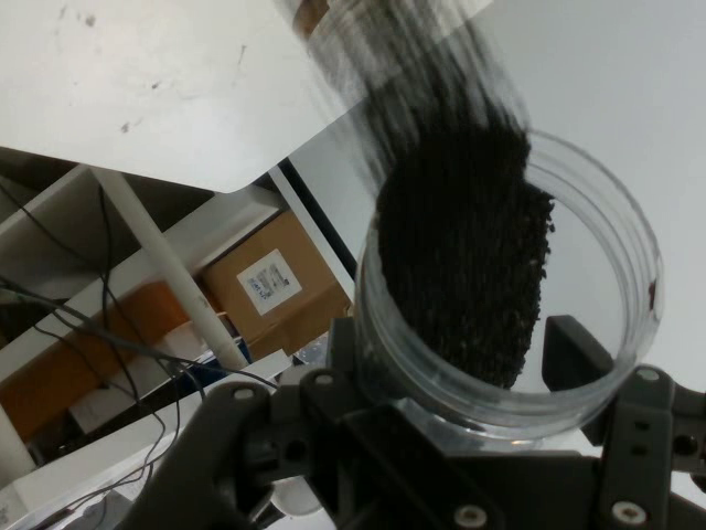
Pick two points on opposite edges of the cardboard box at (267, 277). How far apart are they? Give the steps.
Real size ≈ 22.8 cm
Edges: (245, 242), (309, 342)
Size in pixels = √((309 − 245)² + (342 − 242)²) = 119 px
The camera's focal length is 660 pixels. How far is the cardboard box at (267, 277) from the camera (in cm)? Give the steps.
Distance from the camera = focal length × real size ÷ size in pixels = 660 × 22.8 ÷ 119 = 126.5 cm
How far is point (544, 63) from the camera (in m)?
0.798
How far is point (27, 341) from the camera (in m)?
1.197
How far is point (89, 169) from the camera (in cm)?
120.9
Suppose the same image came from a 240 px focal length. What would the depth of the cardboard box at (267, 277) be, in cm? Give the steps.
Distance from the camera = focal length × real size ÷ size in pixels = 240 × 22.8 ÷ 119 = 46.0 cm
